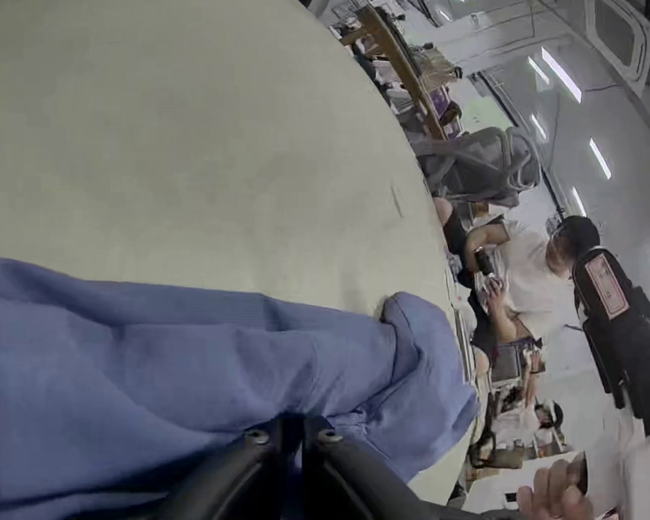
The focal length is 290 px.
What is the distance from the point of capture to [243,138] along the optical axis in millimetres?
148

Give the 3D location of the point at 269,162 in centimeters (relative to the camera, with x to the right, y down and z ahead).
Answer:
(-3.1, -5.8, 16.2)

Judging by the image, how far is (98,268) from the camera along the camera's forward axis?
0.065 m

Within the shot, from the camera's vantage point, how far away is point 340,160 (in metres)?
0.267

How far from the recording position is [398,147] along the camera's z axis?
68.9 centimetres

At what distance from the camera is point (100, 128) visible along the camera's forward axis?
3.00 inches

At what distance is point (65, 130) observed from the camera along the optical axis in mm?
64

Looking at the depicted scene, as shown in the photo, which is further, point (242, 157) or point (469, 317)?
point (469, 317)

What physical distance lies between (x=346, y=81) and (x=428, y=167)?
41.96 inches

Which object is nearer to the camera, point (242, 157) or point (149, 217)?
point (149, 217)

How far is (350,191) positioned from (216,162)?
156 millimetres

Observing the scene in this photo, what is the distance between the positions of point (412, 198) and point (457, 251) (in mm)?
700

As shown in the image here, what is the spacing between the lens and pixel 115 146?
0.080m

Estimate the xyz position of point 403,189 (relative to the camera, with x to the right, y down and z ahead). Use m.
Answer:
(0.140, -0.125, 0.496)

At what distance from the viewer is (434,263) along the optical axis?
1.729ft

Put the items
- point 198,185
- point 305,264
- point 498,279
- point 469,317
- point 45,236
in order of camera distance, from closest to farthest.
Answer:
1. point 45,236
2. point 198,185
3. point 305,264
4. point 469,317
5. point 498,279

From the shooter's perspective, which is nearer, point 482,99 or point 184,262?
point 184,262

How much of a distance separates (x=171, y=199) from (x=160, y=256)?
2.5 cm

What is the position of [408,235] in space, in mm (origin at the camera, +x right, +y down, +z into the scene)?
(122, -37, 409)

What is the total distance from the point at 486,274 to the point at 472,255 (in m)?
0.104

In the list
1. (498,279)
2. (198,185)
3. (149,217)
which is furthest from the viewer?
(498,279)

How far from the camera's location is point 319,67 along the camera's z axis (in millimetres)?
361

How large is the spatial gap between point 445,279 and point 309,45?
523mm
